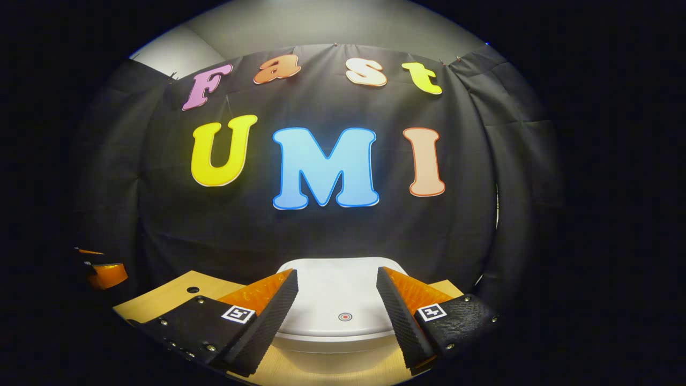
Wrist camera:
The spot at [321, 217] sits 533 millimeters from the camera.
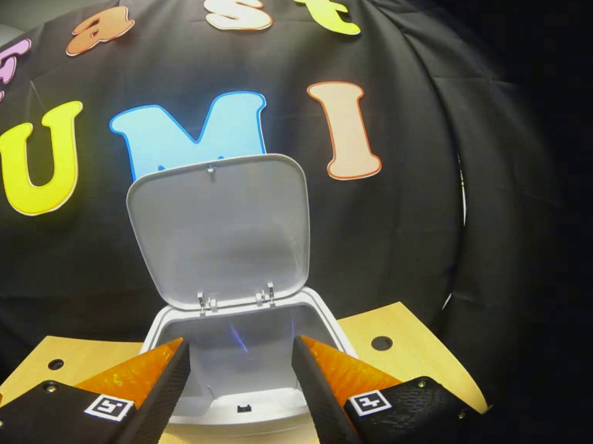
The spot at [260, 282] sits 298 millimeters from the camera.
